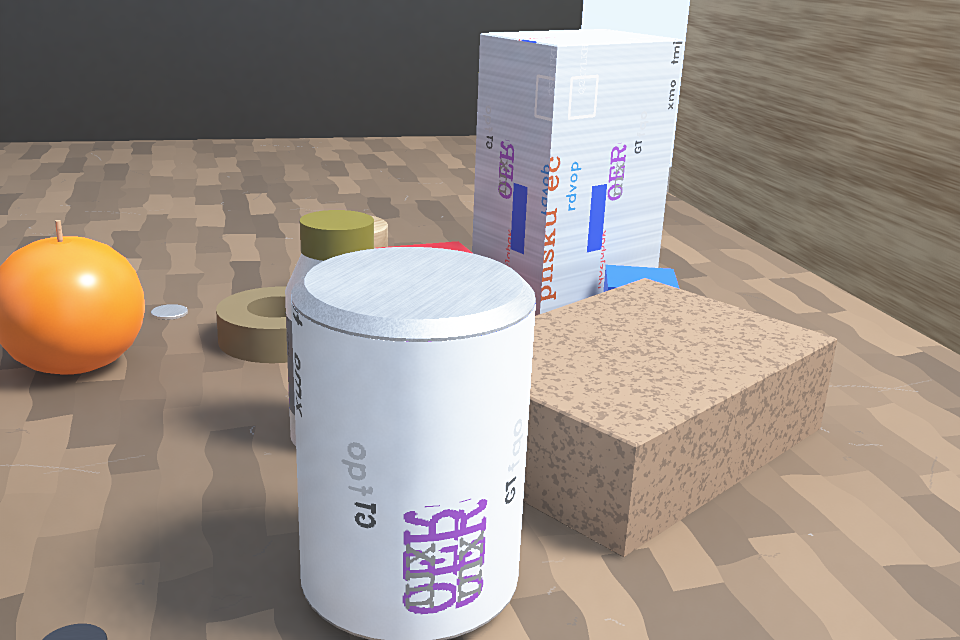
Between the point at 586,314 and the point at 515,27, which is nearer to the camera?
the point at 586,314

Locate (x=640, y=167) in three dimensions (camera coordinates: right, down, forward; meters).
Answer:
(0.090, -0.086, 0.548)

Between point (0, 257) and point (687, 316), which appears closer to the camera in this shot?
point (687, 316)

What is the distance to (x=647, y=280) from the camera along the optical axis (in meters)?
0.500

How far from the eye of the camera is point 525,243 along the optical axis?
531mm

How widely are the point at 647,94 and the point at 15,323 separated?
340 millimetres

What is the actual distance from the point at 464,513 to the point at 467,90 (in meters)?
0.838

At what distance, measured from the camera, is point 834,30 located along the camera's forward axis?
0.870 meters

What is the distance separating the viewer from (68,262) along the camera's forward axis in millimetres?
449

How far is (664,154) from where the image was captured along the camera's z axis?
1.828 feet

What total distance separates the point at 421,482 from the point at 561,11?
0.879 m

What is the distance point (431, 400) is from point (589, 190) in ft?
0.930

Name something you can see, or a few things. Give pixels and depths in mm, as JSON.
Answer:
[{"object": "box", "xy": [661, 406], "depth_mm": 364}]

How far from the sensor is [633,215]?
55.7 centimetres

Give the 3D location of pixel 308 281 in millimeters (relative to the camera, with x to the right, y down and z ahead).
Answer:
(-51, -11, 290)

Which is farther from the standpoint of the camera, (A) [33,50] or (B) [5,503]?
(A) [33,50]

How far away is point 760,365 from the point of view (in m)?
0.404

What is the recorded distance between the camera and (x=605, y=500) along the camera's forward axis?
352 millimetres
